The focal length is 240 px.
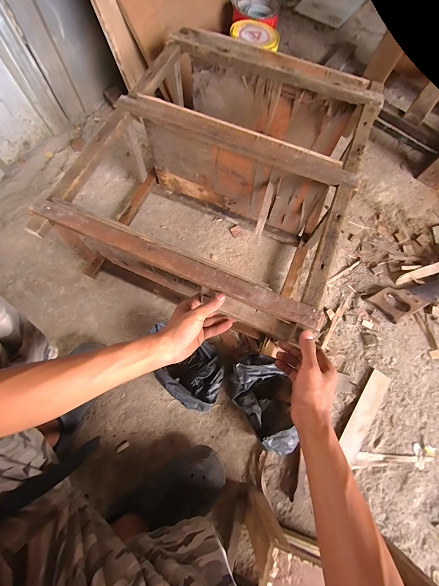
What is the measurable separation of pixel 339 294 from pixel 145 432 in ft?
2.059

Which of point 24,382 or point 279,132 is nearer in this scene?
point 24,382

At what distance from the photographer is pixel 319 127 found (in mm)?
672

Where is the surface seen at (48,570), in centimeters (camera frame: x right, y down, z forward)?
(-19.9, 32.1, 27.9)

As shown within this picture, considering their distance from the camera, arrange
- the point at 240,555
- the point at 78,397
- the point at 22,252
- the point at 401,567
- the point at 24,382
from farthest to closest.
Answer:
the point at 22,252
the point at 240,555
the point at 401,567
the point at 78,397
the point at 24,382

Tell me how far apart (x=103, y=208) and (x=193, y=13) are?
66.2 cm

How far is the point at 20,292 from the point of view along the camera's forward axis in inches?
25.51

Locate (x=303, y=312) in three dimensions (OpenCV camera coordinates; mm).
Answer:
(133, 31, 381)

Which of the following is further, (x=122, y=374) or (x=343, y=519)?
(x=122, y=374)

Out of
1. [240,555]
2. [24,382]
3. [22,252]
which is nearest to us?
[24,382]

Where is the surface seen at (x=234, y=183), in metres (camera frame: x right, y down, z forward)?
(0.039, -0.289, 0.636)

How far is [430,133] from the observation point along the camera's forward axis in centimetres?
70.2

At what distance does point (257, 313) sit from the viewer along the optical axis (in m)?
0.411

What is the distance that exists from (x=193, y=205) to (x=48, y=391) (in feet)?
2.024

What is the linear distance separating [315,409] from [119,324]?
508mm

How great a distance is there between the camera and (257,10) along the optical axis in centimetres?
81.4

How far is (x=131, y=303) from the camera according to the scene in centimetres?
65.7

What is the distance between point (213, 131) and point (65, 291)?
0.545m

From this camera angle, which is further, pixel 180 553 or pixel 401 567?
pixel 401 567

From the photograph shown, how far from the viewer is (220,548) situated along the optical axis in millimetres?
361

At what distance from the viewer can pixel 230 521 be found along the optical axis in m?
0.511

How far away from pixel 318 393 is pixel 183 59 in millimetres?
1049

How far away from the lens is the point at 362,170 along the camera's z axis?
2.608 ft
